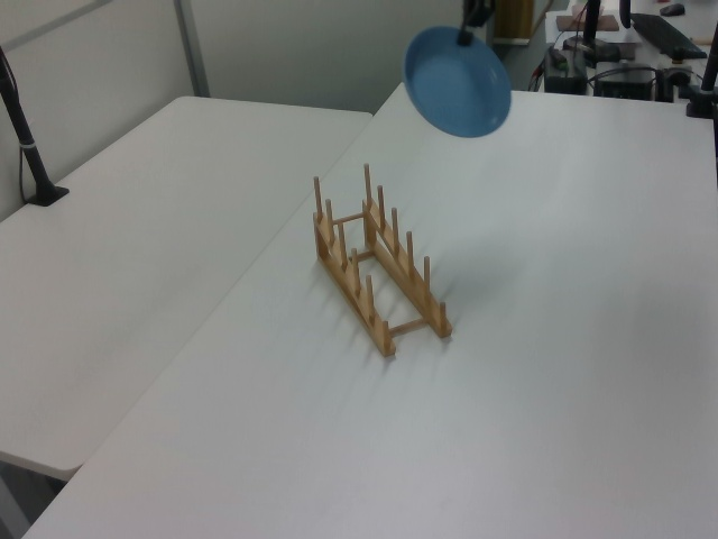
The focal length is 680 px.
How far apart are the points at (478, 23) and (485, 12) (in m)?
0.038
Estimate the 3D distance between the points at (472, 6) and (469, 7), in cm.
0.6
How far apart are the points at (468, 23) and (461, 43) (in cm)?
5.0
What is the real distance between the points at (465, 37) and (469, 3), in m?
0.057
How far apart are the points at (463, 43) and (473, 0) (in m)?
0.073
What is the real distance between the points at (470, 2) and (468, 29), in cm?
4.5
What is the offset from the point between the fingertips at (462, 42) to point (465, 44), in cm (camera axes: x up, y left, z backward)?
-0.6, -0.3, 0.7
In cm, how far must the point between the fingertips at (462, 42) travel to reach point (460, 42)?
1.2
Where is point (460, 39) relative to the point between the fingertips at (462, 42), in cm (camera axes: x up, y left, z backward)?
-0.1, 0.6, 1.3
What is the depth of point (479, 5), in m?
1.028
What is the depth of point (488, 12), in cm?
103.8
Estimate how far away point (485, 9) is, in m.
1.032
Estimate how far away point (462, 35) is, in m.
1.118
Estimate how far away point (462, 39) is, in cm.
111.6
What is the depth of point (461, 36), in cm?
111.9
